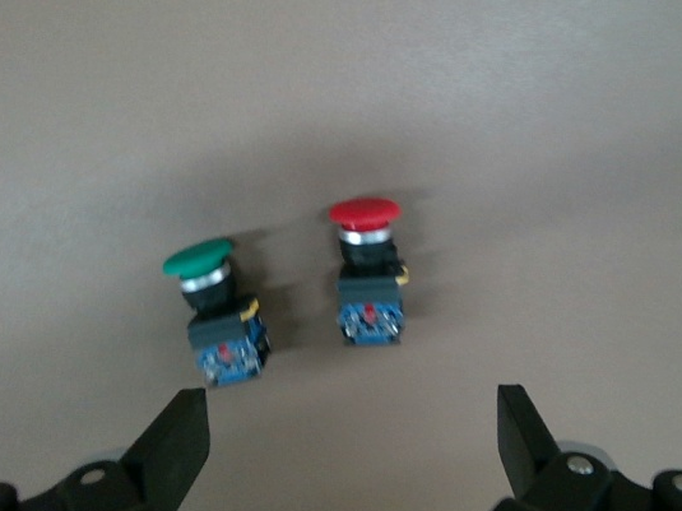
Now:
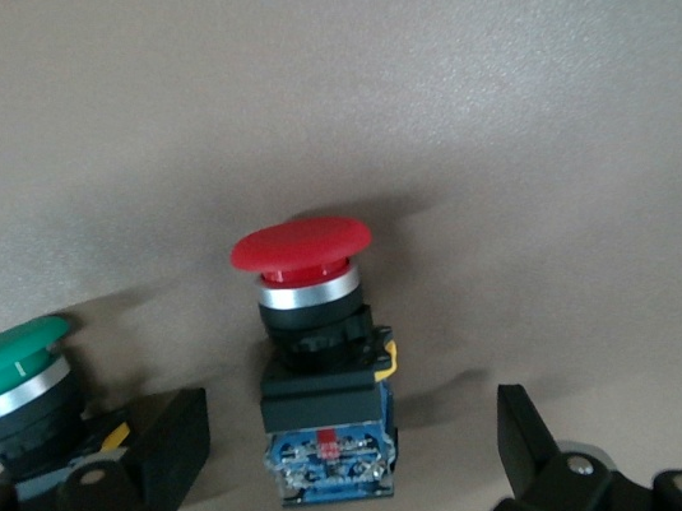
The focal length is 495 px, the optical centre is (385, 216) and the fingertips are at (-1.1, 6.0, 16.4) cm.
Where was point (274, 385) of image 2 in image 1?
[343, 281]
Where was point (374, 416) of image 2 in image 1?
[394, 301]
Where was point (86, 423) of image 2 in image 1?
[235, 300]
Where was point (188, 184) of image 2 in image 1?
[293, 156]
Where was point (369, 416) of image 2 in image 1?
[391, 301]
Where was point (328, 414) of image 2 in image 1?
[370, 298]
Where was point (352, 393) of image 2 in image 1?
[384, 289]
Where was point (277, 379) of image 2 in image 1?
[344, 277]
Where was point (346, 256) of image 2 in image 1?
[386, 221]
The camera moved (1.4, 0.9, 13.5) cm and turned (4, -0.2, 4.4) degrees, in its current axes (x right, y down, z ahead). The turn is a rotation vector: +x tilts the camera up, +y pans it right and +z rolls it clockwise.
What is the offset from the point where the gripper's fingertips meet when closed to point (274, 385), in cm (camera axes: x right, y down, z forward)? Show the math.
Match in image 1: (343, 281)
Lens distortion: small
With the camera's turn undone = (343, 281) rotated by (-4, 0.2, -4.4) degrees = (351, 319)
Parallax in x = 351 − 274 = 77 px
Pixels from centre = 351 − 385 = -34 px
Depth = (focal length × move right − pixels from centre × move ahead) ÷ parallax = (495 × 1.4 − (-34) × 13.5) ÷ 77 = (693 − (-459)) ÷ 77 = 1152 ÷ 77 = 15.0 cm
Right of the camera = (x − centre x) × depth ÷ focal length = (274 − 385) × 15.0 ÷ 495 = -3.4 cm
Down from the camera = (y − centre y) × depth ÷ focal length = (385 − 216) × 15.0 ÷ 495 = 5.1 cm
Offset = (right, down, depth) − fingertips = (-3.4, 5.1, 15.0) − (-1.1, 6.0, 16.4) = (-2.3, -0.9, -1.4) cm
Would closing now pinch that exact spot? maybe
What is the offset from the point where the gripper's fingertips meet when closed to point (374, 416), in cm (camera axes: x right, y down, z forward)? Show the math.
Match in image 1: (394, 301)
Lens distortion: small
With the camera's turn undone = (394, 301) rotated by (-4, 0.2, -4.4) degrees = (404, 336)
Parallax in y = 336 − 416 = -80 px
Pixels from centre = 336 − 216 = 120 px
Depth = (focal length × move down − pixels from centre × move ahead) ÷ parallax = (495 × 0.9 − 120 × 13.5) ÷ (-80) = (445.5 − 1620) ÷ (-80) = -1174.5 ÷ (-80) = 14.7 cm
Right of the camera = (x − centre x) × depth ÷ focal length = (374 − 385) × 14.7 ÷ 495 = -0.3 cm
Down from the camera = (y − centre y) × depth ÷ focal length = (416 − 216) × 14.7 ÷ 495 = 5.9 cm
Offset = (right, down, depth) − fingertips = (-0.3, 5.9, 14.7) − (-1.1, 6.0, 16.4) = (0.8, -0.1, -1.7) cm
Would closing now pinch that exact spot? yes
